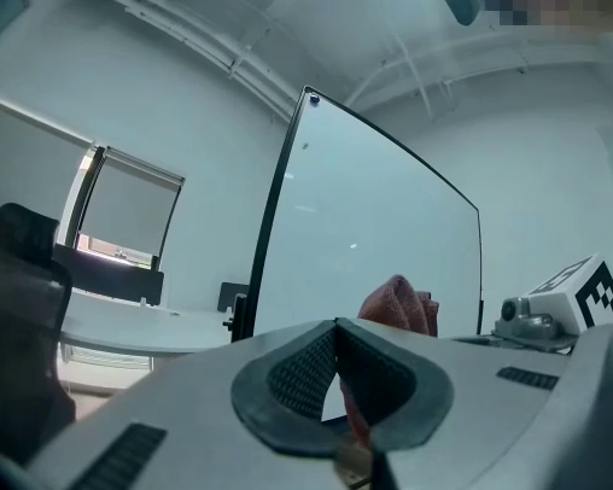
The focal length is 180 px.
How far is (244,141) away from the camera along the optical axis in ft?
5.47

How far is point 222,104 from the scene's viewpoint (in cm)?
148.3

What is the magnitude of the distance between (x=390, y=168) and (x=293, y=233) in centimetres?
40.4

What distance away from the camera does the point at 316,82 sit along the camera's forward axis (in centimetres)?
189.3

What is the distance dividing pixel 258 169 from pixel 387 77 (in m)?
1.92

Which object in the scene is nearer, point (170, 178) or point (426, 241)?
point (426, 241)

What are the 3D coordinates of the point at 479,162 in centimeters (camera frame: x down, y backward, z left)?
(-71.9, -108.1, -151.5)

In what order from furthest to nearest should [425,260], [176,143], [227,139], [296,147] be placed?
[227,139], [176,143], [425,260], [296,147]

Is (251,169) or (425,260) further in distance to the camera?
(251,169)

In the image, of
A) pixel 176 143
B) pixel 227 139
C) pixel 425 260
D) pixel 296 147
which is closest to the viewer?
pixel 296 147

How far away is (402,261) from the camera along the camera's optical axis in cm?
51.5

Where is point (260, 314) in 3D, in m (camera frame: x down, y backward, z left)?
(0.136, -0.349, 0.092)

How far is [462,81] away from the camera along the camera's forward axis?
115.2 centimetres

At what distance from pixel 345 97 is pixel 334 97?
0.506 feet

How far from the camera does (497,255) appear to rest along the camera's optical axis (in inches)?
37.30

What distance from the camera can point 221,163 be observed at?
155.9 centimetres

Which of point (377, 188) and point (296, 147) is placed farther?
point (377, 188)

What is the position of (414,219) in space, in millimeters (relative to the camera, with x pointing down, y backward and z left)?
(-87, -557, -373)

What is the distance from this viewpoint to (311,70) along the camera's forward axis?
1.74m

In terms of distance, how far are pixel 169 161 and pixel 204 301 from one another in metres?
1.23

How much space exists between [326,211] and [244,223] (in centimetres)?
145.4

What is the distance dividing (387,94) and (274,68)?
4.731ft

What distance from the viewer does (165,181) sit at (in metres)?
1.34
